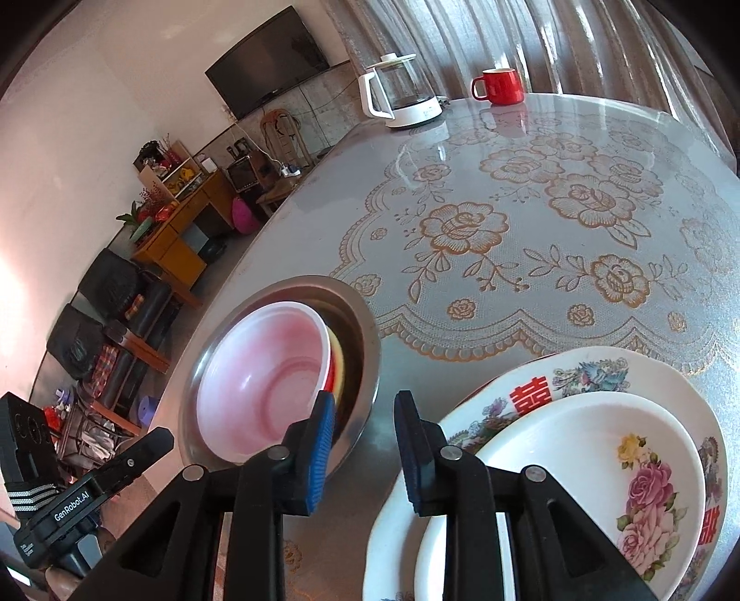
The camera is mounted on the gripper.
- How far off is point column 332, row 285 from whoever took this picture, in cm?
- Depth: 19.3 centimeters.
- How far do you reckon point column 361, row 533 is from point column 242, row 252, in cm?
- Estimated: 266.6 centimeters.
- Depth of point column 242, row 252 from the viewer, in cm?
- 242.8 centimeters, roughly.
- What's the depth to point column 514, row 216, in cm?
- Somewhere near 23.8 centimeters.
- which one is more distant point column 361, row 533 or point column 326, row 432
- Point column 361, row 533 is farther.
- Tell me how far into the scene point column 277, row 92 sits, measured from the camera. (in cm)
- 154.2 centimeters from the camera.
